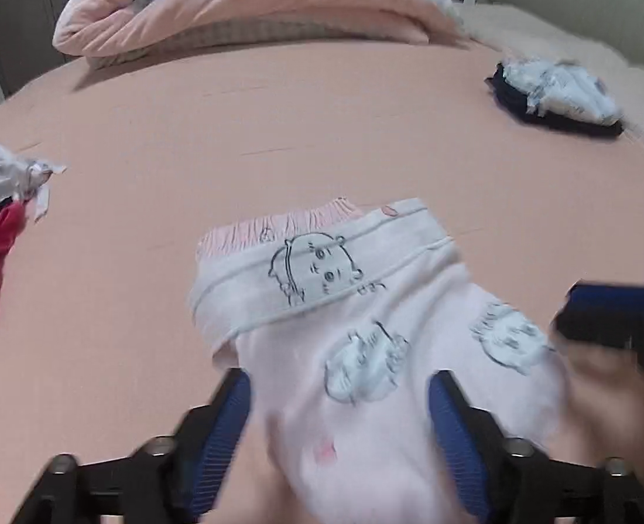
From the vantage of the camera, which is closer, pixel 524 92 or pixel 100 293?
pixel 100 293

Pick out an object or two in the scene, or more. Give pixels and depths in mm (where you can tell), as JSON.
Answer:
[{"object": "pink bed sheet", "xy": [285, 132], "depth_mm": 374}, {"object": "folded pale pink garment", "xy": [373, 326]}]

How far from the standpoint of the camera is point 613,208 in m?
0.281

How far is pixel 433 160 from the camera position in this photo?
329 mm

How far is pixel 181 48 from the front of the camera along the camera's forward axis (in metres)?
0.606

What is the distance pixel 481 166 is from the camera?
0.324 meters

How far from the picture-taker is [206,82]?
514 mm

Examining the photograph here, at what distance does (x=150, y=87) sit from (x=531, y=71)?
2.026ft

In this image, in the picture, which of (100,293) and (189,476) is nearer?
(189,476)

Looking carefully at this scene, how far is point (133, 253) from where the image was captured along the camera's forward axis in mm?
261

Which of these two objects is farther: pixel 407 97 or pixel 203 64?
pixel 203 64

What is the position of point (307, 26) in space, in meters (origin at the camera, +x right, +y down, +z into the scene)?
(-0.034, -0.452, 0.580)

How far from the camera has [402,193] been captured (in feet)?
0.970

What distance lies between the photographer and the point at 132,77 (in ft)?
1.947

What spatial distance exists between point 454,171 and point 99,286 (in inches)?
12.79

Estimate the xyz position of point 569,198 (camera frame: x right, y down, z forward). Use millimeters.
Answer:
(243, -65, 289)

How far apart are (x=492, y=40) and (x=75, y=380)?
969 mm

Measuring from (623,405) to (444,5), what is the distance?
0.712 metres
